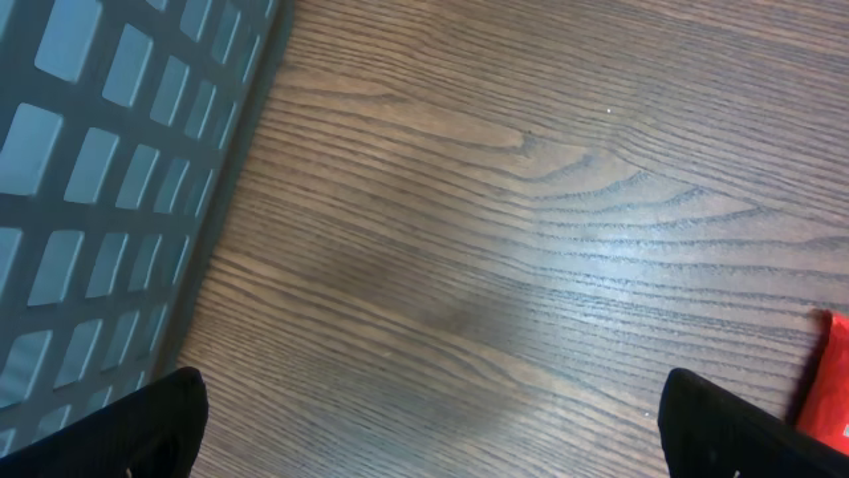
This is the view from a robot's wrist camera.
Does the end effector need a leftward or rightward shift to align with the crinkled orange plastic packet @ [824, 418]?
right

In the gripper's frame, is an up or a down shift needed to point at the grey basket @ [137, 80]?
up

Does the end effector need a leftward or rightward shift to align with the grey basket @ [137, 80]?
left

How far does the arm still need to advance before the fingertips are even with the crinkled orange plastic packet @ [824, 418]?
about 7.8 centimetres

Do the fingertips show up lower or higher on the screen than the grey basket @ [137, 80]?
lower

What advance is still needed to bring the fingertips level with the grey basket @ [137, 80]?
about 8.6 centimetres

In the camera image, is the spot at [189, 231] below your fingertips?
no

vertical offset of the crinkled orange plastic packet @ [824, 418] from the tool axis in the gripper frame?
down 9.8 centimetres

